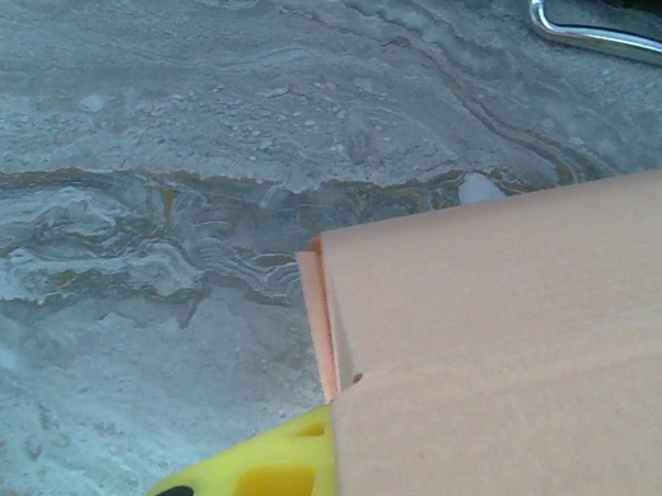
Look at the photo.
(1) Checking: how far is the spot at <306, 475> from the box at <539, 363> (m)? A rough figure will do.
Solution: 0.04 m
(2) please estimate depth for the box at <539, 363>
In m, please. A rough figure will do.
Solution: 0.07 m
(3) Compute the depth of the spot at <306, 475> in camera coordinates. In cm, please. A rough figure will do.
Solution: 7 cm
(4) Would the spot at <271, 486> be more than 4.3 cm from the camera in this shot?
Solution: yes
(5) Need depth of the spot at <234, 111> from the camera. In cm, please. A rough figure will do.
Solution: 23 cm
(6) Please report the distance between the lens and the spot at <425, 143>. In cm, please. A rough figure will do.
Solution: 23 cm
